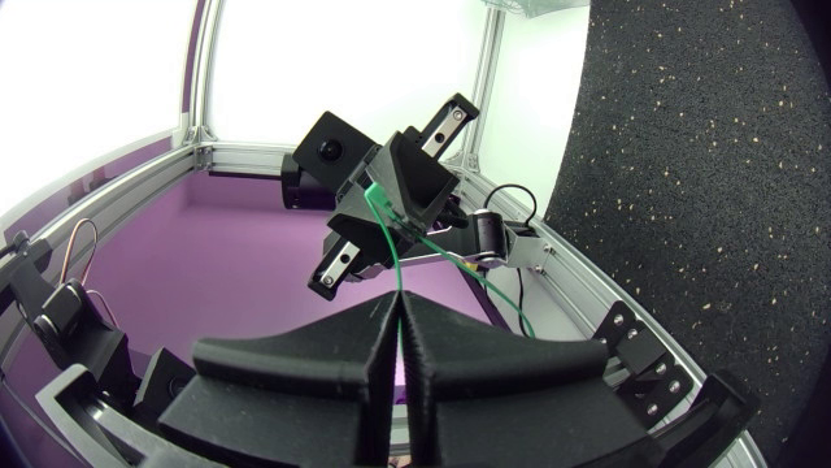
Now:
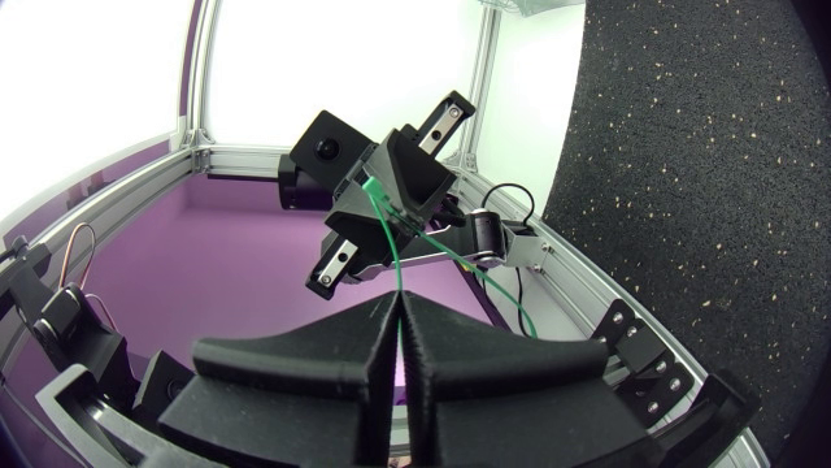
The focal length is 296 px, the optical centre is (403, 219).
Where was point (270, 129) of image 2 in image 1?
[274, 126]
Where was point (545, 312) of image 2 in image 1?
[546, 312]
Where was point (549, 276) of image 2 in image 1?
[550, 277]
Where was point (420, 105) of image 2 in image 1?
[423, 105]
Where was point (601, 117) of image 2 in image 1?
[604, 120]
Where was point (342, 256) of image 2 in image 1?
[344, 257]
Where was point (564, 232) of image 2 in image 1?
[565, 233]
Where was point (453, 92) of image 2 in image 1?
[457, 95]
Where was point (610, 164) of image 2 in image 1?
[613, 166]
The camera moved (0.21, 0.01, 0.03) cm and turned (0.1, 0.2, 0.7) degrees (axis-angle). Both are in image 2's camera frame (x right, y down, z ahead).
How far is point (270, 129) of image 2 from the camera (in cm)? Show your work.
Same point in image 1: (274, 126)
Lens distortion: too large to triangulate
Depth ≈ 68.7 cm
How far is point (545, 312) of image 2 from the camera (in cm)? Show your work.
Same point in image 1: (546, 312)
Lens distortion: too large to triangulate
Depth ≈ 46.0 cm
